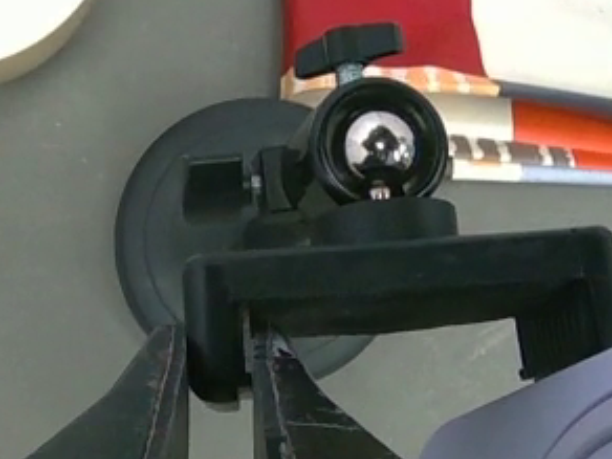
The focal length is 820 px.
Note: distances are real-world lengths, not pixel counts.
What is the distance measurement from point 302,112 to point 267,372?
0.226 meters

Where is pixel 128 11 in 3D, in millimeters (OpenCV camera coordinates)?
(-75, -92, 340)

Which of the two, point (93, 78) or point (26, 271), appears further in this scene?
point (93, 78)

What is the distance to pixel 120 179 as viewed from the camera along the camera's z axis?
324 millimetres

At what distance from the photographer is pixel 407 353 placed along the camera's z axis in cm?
33.0

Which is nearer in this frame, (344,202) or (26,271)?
(344,202)

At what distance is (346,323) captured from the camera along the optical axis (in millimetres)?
146

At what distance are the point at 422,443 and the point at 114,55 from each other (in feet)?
0.654

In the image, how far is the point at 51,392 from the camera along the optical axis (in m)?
0.301

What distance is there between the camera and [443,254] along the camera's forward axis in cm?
14.2

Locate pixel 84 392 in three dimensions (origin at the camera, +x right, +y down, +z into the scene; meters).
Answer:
(-0.084, 0.062, 0.303)

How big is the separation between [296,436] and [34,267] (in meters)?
0.241

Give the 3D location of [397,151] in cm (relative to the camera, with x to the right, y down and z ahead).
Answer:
(1.7, -1.5, 16.4)

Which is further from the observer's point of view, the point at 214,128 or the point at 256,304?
the point at 214,128

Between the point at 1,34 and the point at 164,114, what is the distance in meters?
0.083

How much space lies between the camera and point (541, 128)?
35.6 cm

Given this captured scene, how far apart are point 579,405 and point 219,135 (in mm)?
219

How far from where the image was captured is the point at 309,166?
16.5cm

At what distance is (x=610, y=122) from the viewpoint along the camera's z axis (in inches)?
14.22

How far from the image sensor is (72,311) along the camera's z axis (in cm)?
30.9

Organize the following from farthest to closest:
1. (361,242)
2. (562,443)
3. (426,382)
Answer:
(426,382) > (361,242) > (562,443)

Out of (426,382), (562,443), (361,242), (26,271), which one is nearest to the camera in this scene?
(562,443)

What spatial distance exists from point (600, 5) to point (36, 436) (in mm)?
301
